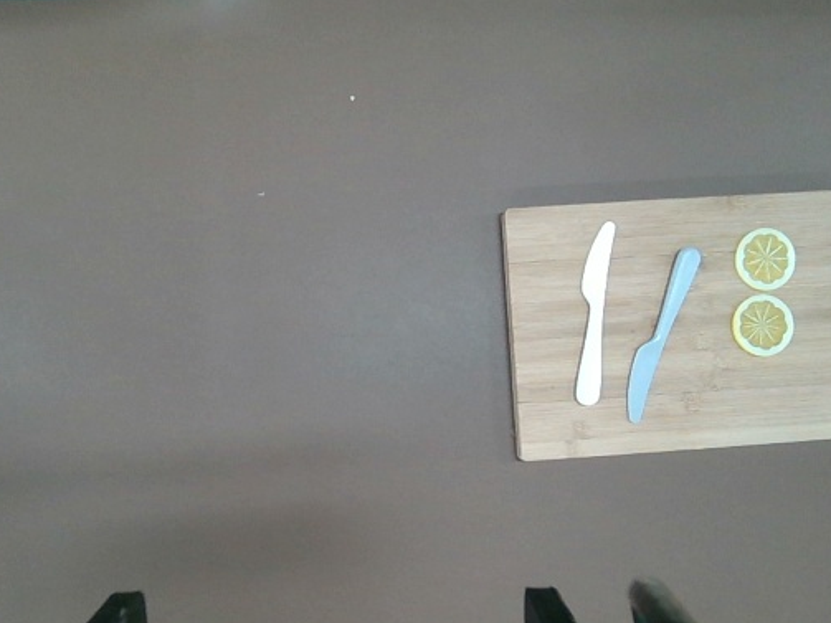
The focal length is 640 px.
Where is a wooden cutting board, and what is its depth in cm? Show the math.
Location: (716, 395)
Edges: (672, 200), (688, 447)
Size in pixels = sqrt((688 - 672)^2 + (447 - 200)^2) = 248 px
True size ≈ 23.5 cm
Depth = focal length * true size / size in pixels = 640 * 23.5 / 248 = 60.6 cm
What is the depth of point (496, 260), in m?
0.611
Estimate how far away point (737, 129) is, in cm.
61.6
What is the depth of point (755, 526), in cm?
61.2
